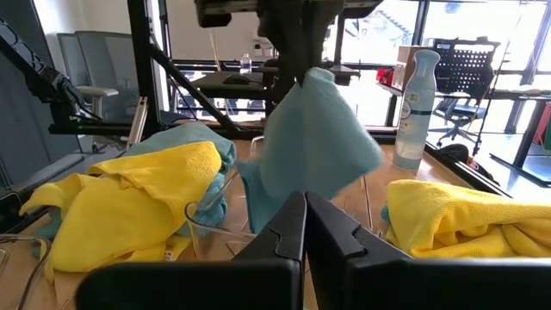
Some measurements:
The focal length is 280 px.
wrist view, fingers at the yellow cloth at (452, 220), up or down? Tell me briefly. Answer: Should be down.
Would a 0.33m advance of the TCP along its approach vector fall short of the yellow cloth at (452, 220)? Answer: No
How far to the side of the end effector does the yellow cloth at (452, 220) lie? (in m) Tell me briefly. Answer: I'd say 0.177m to the right.
